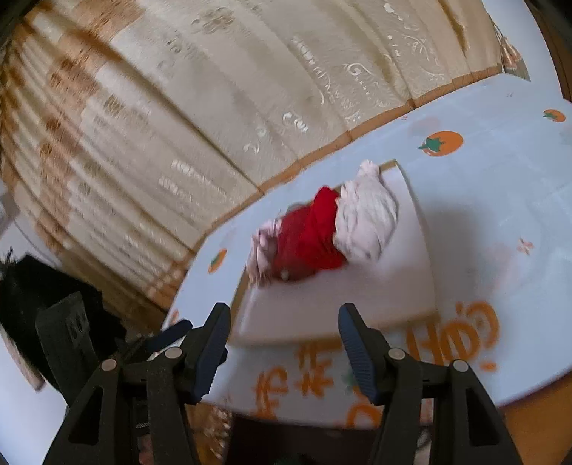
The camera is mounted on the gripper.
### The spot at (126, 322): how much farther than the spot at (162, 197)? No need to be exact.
around 0.55 meters

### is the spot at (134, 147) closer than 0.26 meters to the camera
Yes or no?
no

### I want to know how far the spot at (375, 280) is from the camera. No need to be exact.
around 0.25 meters

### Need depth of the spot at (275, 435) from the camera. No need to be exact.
around 0.31 meters

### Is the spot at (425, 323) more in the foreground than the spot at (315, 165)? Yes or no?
yes

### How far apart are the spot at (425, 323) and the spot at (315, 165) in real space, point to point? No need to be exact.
around 0.51 meters

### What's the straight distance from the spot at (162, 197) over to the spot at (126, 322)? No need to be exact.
around 1.19 meters

